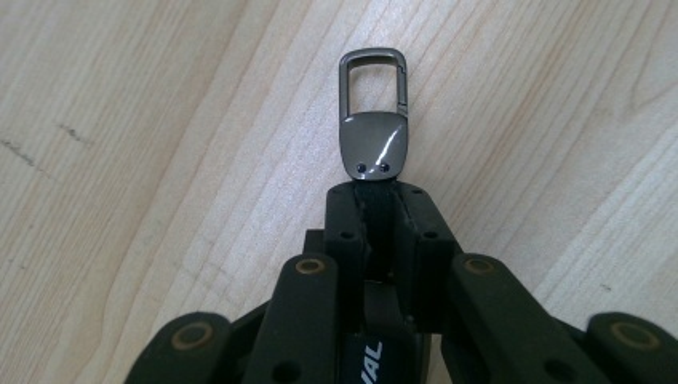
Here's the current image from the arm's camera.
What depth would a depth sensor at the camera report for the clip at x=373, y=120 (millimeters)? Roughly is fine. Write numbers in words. Ninety-three millimetres.
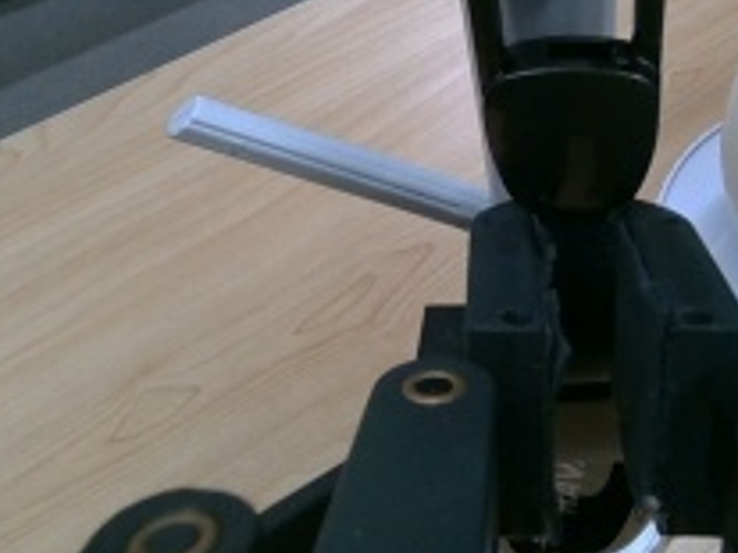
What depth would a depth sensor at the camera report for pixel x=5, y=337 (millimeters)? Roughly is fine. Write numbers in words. Three hundred nineteen millimetres.
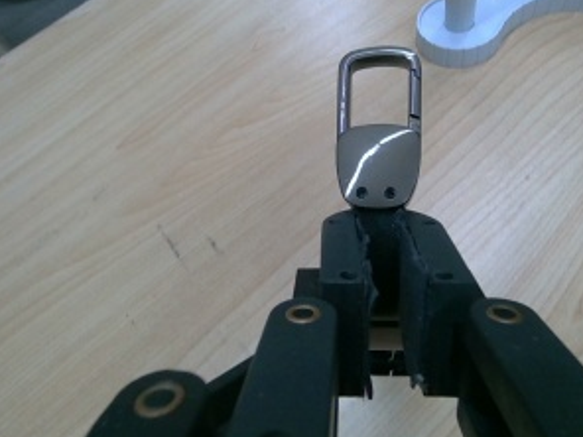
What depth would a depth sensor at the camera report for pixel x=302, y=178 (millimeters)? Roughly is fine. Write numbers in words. Two hundred seventy-one millimetres.
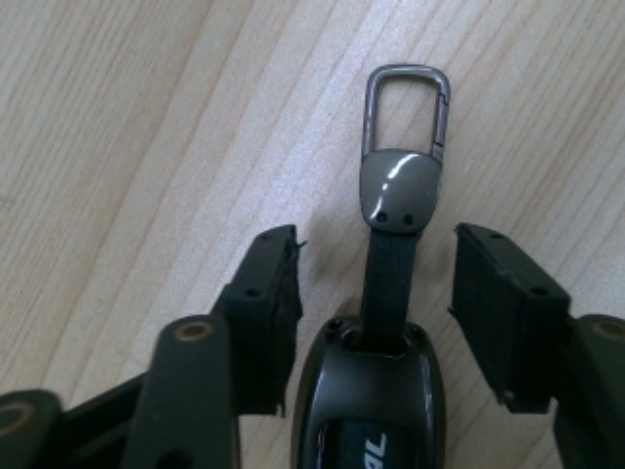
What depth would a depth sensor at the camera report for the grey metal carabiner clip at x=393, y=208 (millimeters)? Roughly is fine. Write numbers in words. Ninety millimetres.
